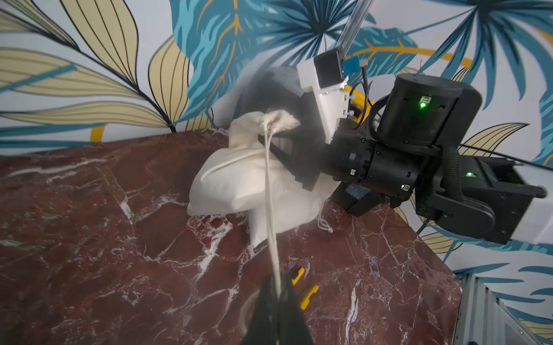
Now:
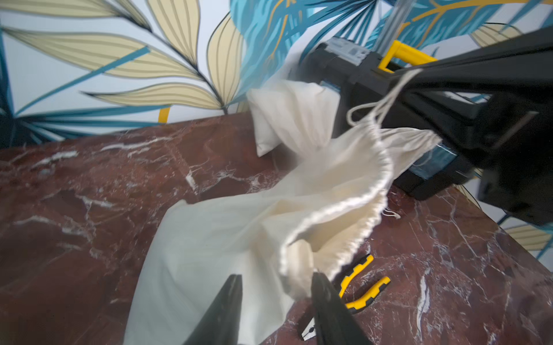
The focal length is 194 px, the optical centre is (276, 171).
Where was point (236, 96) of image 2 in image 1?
[184, 114]
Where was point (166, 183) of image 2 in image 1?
[95, 213]
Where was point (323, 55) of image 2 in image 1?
[269, 83]
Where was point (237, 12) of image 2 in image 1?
[181, 36]
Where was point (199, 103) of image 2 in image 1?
[140, 121]
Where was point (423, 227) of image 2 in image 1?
[357, 241]
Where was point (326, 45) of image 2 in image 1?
[273, 73]
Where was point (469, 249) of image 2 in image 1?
[394, 258]
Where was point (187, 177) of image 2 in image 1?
[122, 204]
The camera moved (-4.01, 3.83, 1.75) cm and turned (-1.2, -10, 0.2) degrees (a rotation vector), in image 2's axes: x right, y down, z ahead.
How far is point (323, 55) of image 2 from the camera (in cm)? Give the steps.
Same point in image 1: (269, 83)
Lens distortion: small, but non-square pixels can throw off triangulation
Estimated depth: about 41.5 cm
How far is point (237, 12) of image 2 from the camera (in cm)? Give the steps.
Same point in image 1: (181, 36)
Lens distortion: small, but non-square pixels can throw off triangulation
Estimated depth: about 37.3 cm
